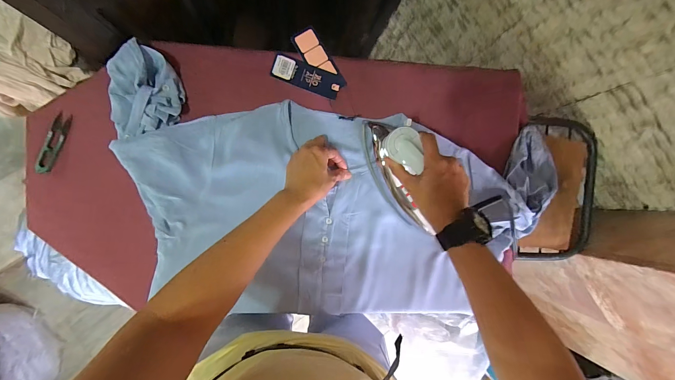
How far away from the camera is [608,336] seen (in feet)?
2.217

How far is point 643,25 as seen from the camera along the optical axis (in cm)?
43.6

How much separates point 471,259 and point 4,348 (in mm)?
1574

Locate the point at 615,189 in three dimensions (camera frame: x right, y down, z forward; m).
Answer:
(0.598, -0.002, 0.630)

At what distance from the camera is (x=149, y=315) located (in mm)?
278

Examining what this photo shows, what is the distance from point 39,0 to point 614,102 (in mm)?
876

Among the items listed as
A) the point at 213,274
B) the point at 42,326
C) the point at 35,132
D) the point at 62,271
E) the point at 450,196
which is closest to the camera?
the point at 213,274

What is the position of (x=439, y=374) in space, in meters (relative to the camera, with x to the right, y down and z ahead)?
(0.331, 0.598, 0.949)

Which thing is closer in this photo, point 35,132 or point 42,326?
point 35,132

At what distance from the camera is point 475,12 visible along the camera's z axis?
664mm

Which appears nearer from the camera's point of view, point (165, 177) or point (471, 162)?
point (165, 177)

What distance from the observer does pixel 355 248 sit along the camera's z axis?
53.2 centimetres

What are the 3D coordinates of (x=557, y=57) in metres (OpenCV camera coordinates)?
(0.428, -0.257, 0.569)

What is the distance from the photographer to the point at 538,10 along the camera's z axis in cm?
54.9

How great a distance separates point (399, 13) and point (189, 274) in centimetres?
91.4

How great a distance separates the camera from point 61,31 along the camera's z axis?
1.300ft

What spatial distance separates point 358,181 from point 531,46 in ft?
1.513

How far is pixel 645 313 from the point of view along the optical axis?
1.765 feet

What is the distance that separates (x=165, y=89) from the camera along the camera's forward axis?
467 mm

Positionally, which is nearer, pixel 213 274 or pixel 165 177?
pixel 213 274

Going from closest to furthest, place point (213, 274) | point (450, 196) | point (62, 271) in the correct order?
point (213, 274)
point (450, 196)
point (62, 271)

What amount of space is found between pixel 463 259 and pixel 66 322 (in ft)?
5.368

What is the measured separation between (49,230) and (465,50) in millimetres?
942
